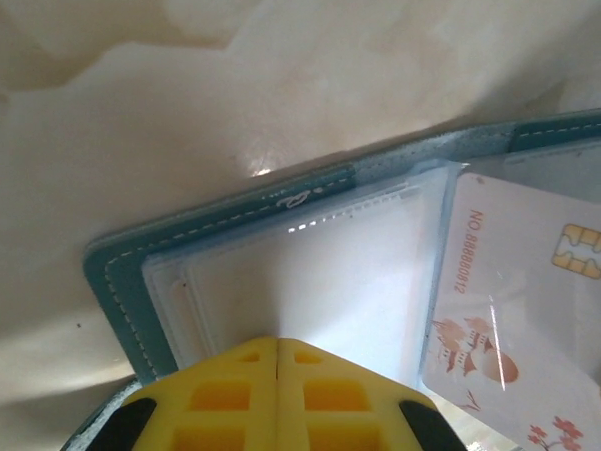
For alignment with the gold chip located at [583, 249], the direction of travel is right.
Relative to where the jaws point in the wrist view, the gold chip located at [583, 249] is 0.032 m up.
In camera coordinates, the gold chip located at [583, 249] has a depth of 0.076 m.
